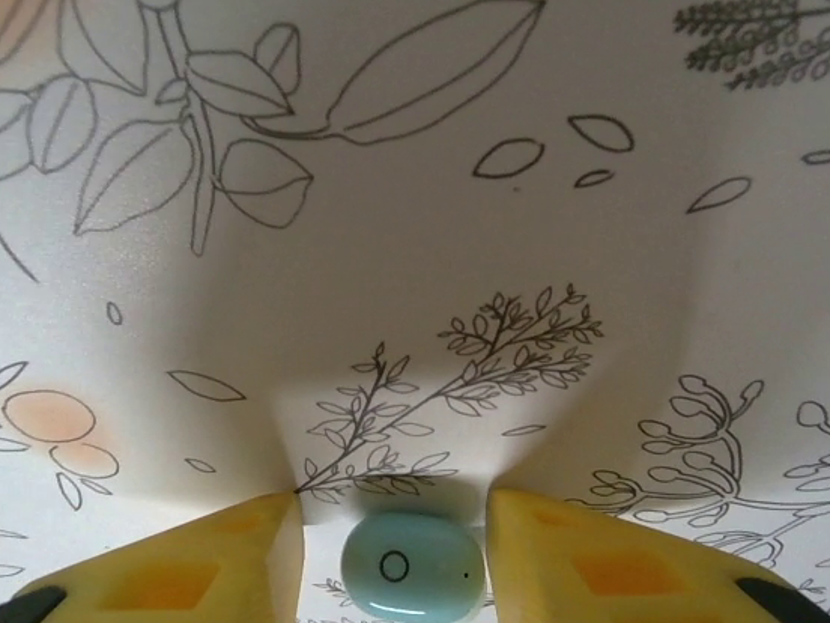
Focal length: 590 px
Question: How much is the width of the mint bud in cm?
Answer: 2.3 centimetres

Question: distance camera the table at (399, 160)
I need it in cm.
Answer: 5.6 centimetres

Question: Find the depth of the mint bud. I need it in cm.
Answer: 8.9 centimetres

